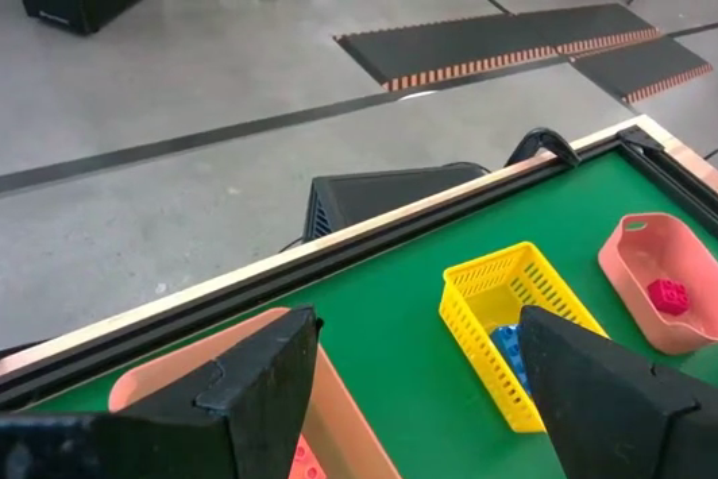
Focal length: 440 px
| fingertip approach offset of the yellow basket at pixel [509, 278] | 326 mm |
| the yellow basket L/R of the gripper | right |
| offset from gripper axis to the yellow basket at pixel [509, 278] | right by 124 mm, down by 133 mm |
